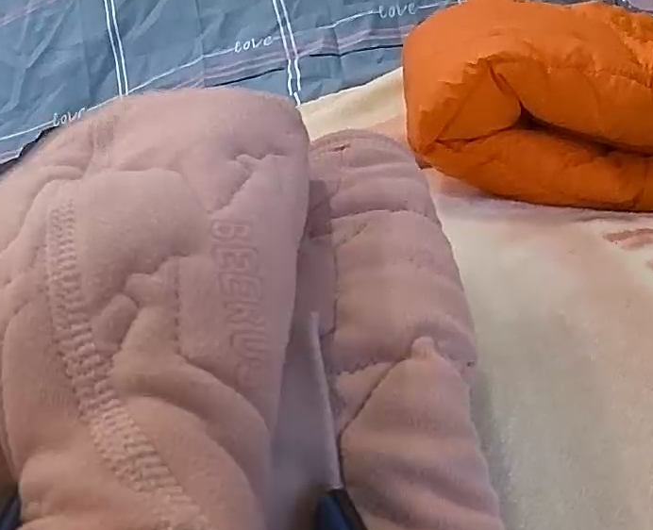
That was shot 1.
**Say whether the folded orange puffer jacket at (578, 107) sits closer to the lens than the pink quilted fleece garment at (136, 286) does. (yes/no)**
no

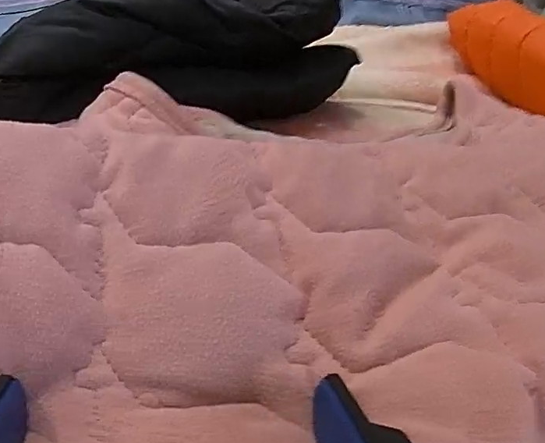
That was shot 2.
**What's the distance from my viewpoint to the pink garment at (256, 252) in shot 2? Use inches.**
5.4 inches

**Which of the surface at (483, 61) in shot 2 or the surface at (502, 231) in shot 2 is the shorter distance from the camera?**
the surface at (502, 231) in shot 2

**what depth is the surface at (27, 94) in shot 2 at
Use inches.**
8.3 inches

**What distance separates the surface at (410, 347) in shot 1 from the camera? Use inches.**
5.2 inches

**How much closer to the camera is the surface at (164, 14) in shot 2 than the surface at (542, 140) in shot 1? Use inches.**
2.3 inches

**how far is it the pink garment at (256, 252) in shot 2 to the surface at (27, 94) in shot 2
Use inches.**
6.1 inches

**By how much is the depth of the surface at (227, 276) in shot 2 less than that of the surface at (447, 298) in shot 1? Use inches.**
0.8 inches

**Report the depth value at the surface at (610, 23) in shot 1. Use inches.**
14.9 inches

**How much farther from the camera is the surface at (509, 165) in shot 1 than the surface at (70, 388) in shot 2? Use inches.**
7.9 inches

